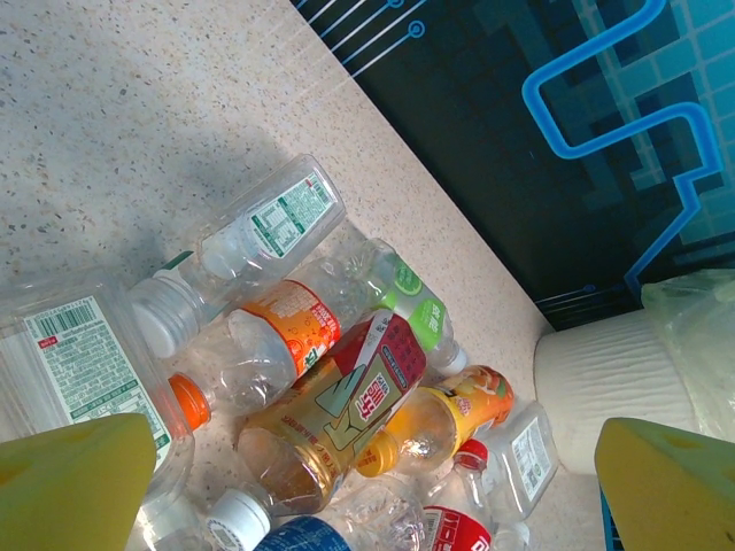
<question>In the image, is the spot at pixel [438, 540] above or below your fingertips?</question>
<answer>Below.</answer>
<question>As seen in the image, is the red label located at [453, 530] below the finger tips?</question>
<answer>Yes.</answer>
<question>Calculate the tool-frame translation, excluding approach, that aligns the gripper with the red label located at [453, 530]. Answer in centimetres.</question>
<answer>Right by 6.1 cm, down by 25.5 cm.</answer>
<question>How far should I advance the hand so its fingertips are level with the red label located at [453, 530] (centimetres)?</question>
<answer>14.7 cm.</answer>
